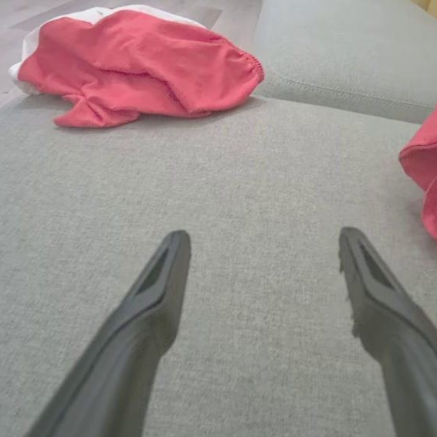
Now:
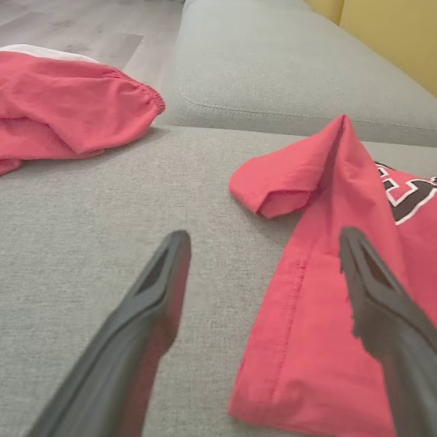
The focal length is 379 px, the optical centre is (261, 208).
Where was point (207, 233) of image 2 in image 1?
[310, 198]
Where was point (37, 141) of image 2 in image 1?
[155, 97]
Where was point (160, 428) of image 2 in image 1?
[275, 363]
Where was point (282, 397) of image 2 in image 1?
hidden
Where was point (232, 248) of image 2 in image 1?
[335, 216]
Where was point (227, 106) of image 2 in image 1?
[315, 84]
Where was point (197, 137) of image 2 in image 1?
[292, 109]
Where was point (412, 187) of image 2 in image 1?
moved
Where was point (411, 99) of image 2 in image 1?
out of view
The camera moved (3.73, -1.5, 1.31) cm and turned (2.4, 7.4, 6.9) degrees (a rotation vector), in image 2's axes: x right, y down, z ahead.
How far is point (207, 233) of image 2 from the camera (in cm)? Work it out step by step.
In image 1: (310, 198)
Lens distortion: small
Without the rotation = (310, 198) rotated by (-2.4, -7.4, -6.9) degrees = (260, 211)
Disparity in x = 260 - 207 = 53 px
Pixels from centre = 260 - 261 = -1 px
Depth = (focal length * move right - pixels from centre * move ahead) / disparity = (379 * 3.73 - (-1) * 1.31) / 53 = (1413.67 - (-1.31)) / 53 = 1414.98 / 53 = 26.7 cm
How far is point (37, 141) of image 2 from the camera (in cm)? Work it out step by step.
In image 1: (155, 97)
Lens distortion: small
Without the rotation = (155, 97) rotated by (-2.4, -7.4, -6.9) degrees = (89, 126)
Disparity in x = 89 - 37 = 52 px
Pixels from centre = 89 - 261 = -172 px
Depth = (focal length * move right - pixels from centre * move ahead) / disparity = (379 * 3.73 - (-172) * 1.31) / 52 = (1413.67 - (-225.32)) / 52 = 1638.99 / 52 = 31.5 cm
